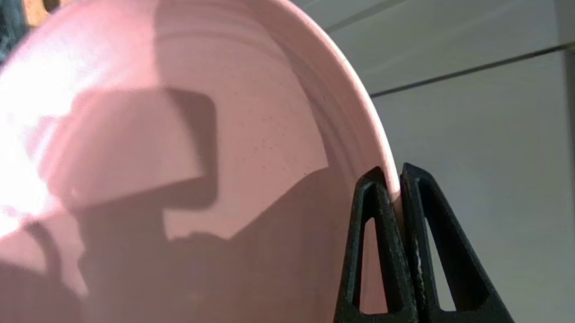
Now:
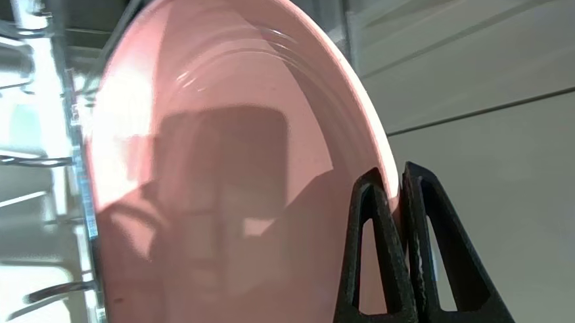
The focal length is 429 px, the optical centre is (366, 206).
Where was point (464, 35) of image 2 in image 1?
[346, 24]
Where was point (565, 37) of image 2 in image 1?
[433, 29]
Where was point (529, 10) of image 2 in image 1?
[402, 3]
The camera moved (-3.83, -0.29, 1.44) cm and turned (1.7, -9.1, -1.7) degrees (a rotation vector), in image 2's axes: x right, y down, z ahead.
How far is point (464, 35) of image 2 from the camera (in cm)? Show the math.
In image 1: (346, 24)
Lens distortion: small
Without the rotation = (346, 24) rotated by (-1.7, 9.1, 1.7) degrees = (419, 38)
Shift in x = 419 - 464 = -45 px
Pixels from centre = 419 - 366 = 53 px
Depth = (focal length * move right - pixels from centre * move ahead) / shift = (429 * (-3.83) - 53 * 1.44) / (-45) = (-1643.07 - 76.32) / (-45) = -1719.39 / (-45) = 38.2 cm
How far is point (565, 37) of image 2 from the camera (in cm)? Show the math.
In image 1: (433, 29)
Lens distortion: small
Without the rotation = (433, 29) rotated by (-1.7, 9.1, 1.7) degrees = (509, 40)
Shift in x = 509 - 565 = -56 px
Pixels from centre = 509 - 366 = 143 px
Depth = (focal length * move right - pixels from centre * move ahead) / shift = (429 * (-3.83) - 143 * 1.44) / (-56) = (-1643.07 - 205.92) / (-56) = -1848.99 / (-56) = 33.0 cm
